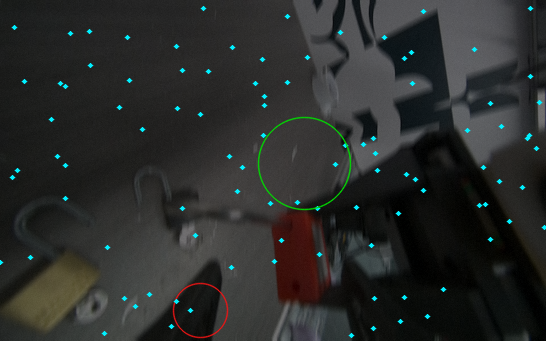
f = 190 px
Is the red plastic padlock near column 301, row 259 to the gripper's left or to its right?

right

